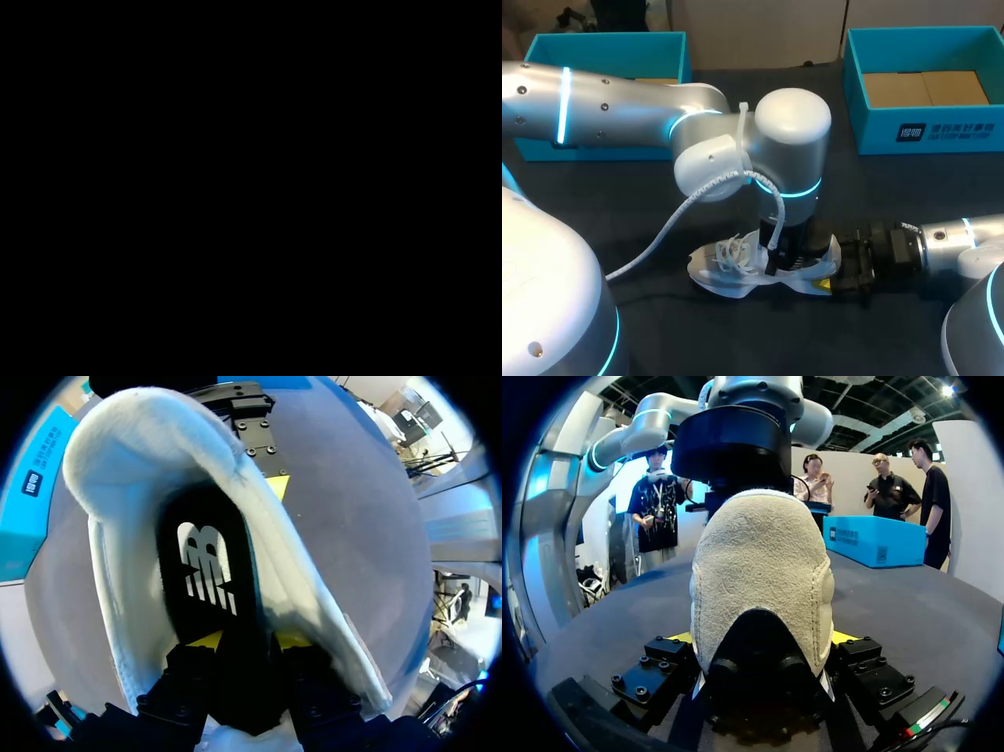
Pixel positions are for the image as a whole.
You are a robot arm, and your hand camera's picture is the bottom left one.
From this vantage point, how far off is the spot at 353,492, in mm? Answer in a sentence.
Relative to the camera, the spot at 353,492 sits at a depth of 141 mm.
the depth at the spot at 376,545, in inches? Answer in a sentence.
The camera sees the spot at 376,545 at a depth of 5.6 in.
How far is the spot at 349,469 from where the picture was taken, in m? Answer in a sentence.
The camera sees the spot at 349,469 at a depth of 0.141 m.
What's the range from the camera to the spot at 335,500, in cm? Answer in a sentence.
From the lens, the spot at 335,500 is about 13.9 cm away.
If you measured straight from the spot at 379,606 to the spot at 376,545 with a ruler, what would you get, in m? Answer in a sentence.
The spot at 379,606 and the spot at 376,545 sit about 0.069 m from each other.
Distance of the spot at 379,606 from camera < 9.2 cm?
No.
